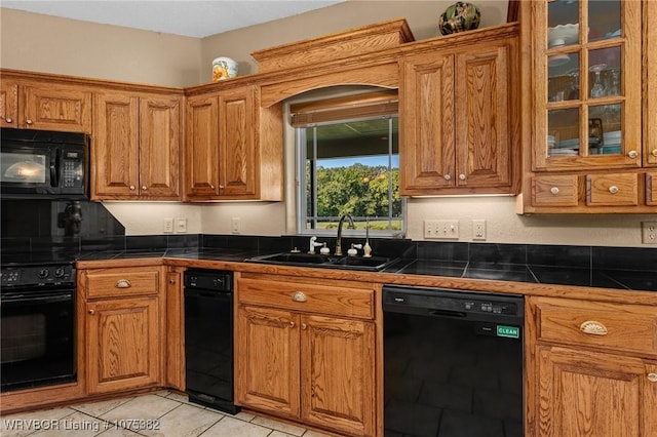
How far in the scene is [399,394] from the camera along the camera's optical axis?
5.99 ft

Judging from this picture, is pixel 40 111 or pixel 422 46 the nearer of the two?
pixel 422 46

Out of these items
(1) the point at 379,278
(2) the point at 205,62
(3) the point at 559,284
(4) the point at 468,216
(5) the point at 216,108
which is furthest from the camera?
(2) the point at 205,62

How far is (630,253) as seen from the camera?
193cm

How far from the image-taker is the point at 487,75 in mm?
1962

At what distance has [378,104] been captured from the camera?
252cm

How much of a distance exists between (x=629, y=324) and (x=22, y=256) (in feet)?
11.3

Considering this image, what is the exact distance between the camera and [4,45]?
9.01ft

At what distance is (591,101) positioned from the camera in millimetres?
1679

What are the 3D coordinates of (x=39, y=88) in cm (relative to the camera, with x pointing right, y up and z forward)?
(-200, 90, 255)

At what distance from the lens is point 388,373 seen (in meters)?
1.85

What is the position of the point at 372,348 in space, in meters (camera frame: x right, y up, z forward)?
(0.22, -0.67, 1.90)

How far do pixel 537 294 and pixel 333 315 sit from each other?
978 mm

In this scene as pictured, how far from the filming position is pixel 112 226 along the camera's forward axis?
297 cm

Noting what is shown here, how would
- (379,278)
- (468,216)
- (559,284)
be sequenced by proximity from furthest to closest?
1. (468,216)
2. (379,278)
3. (559,284)

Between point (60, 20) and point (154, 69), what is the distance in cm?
72

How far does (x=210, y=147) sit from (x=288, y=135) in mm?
592

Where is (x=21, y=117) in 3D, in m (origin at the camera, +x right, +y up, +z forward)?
(-2.10, 0.69, 2.52)

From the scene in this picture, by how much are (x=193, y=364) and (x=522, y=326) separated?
1953mm

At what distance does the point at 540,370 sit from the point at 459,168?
3.42 feet

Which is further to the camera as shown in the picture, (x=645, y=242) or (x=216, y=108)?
(x=216, y=108)

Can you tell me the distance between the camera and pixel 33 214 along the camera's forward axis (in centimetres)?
275

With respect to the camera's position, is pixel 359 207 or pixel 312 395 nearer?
pixel 312 395
